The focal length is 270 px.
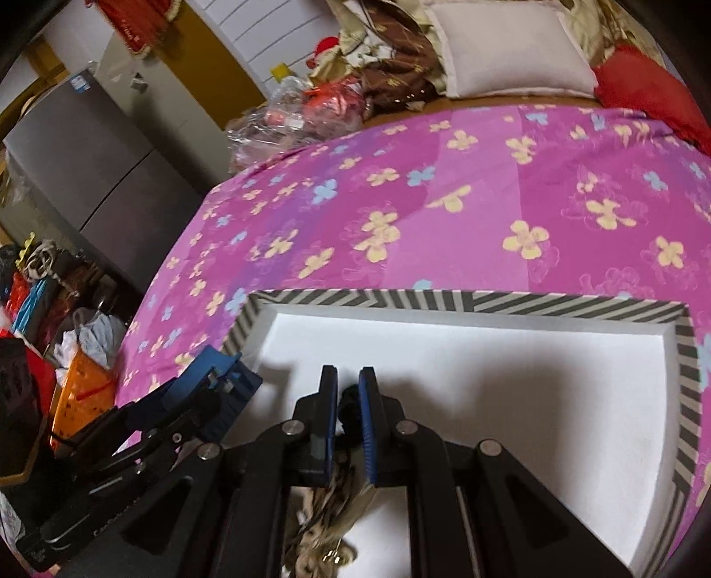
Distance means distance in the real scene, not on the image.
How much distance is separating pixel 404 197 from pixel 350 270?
4.24 inches

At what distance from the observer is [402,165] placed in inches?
12.14

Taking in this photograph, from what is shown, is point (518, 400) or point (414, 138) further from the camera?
point (414, 138)

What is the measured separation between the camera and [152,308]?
48.2 cm

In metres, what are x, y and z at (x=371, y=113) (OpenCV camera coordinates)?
(0.072, -0.485, 0.565)

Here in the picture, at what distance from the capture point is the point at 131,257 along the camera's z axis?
0.90 metres

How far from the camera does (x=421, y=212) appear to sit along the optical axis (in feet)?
0.72

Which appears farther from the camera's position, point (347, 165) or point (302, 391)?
point (347, 165)

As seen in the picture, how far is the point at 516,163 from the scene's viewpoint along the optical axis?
0.660 feet

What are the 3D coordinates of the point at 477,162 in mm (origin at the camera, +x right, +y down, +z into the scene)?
(145, -153, 239)

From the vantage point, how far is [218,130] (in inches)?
41.45

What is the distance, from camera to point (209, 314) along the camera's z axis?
1.085 ft

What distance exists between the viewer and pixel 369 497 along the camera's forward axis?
0.401ft

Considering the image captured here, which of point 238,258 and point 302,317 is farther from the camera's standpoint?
point 238,258

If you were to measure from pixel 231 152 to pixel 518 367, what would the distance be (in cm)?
76.3

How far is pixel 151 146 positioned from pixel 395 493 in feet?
4.80

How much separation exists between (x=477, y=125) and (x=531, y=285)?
27.6cm
